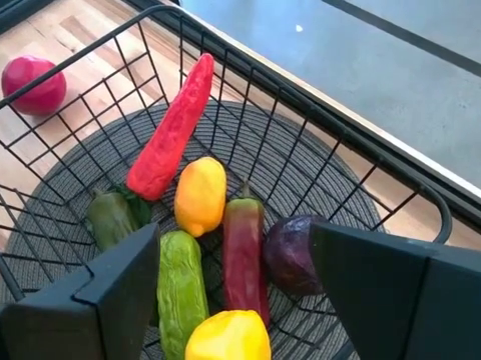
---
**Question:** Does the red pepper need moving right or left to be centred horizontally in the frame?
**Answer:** right

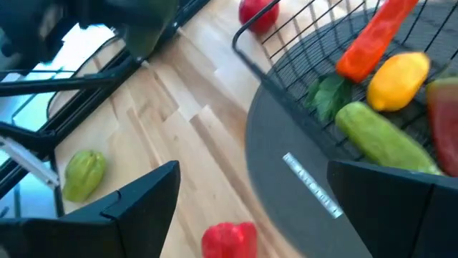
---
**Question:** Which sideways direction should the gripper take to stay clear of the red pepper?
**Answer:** left

